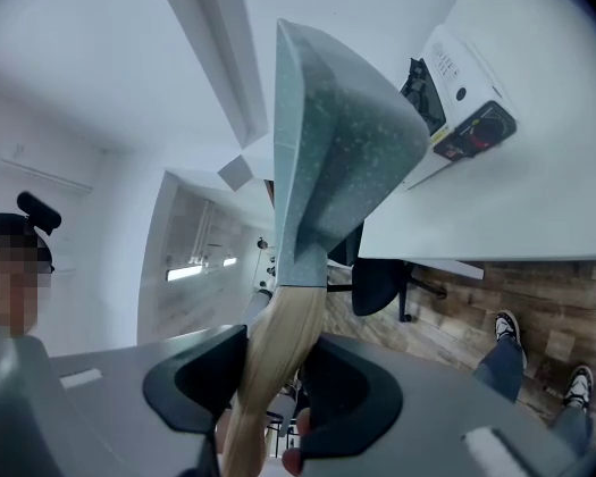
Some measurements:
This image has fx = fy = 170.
Estimate the distance between the camera and point (137, 317). Measure in mm. Answer in a sentence. Answer: Its depth is about 963 mm.
Less than 140 mm between the lens and the handle at (269, 359)? Answer yes or no. Write "null" for anything that's not in the picture. Answer: Yes.
Does point (392, 231) appear deeper in the image than point (219, 151)? Answer yes or no. Answer: No.
